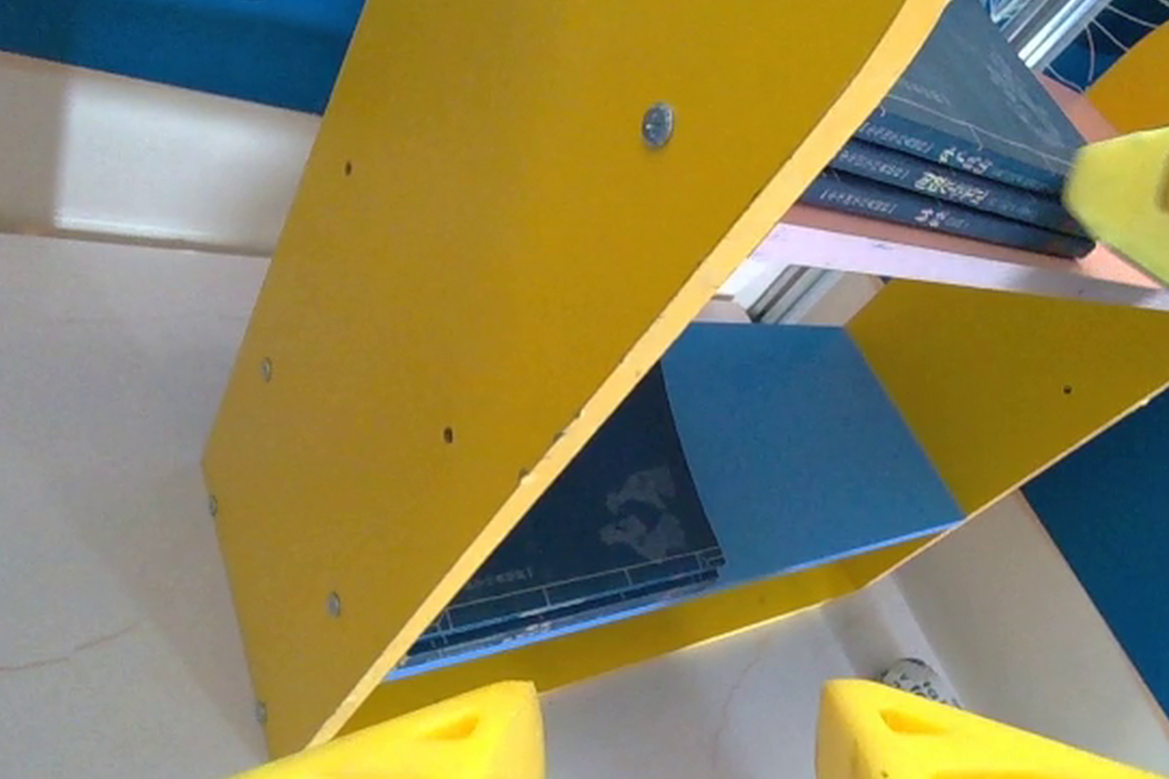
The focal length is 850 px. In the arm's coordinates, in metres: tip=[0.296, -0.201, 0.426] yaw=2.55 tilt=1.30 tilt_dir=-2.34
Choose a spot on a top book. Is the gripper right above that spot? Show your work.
Top book: at (969, 108)
Going straight down, the gripper lands: below the picture
Gap right in the picture ≈ 0.080 m
Gap up in the picture ≈ 0.190 m
Picture right, in the arm's axes = (cos(yaw), sin(yaw)) = (cos(2.55), sin(2.55)) = (-0.830, 0.558)
Picture up, in the arm's axes = (-sin(yaw), cos(yaw)) = (-0.558, -0.830)
Move = gap right × picture right + gap up × picture up = 0.080 × (-0.830, 0.558) + 0.190 × (-0.558, -0.830) = (-0.172, -0.113) m
Target = tip + move = (0.296, -0.201) + (-0.172, -0.113) = (0.124, -0.314) m
Length of the move = √((-0.172)² + (-0.113)²) = 0.206 m
Lined up (within 0.02 m)? 0.206 ≥ 0.02, so no
